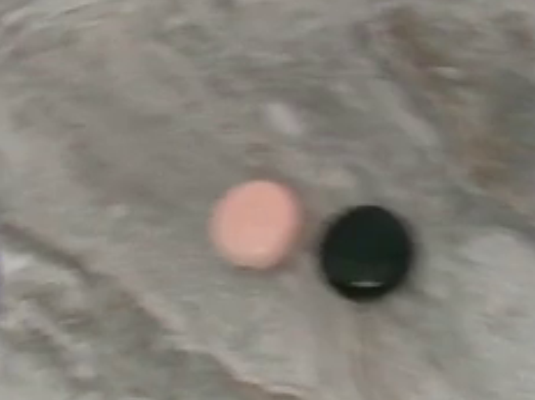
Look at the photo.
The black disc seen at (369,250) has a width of 2 inches.
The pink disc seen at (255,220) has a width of 2 inches.
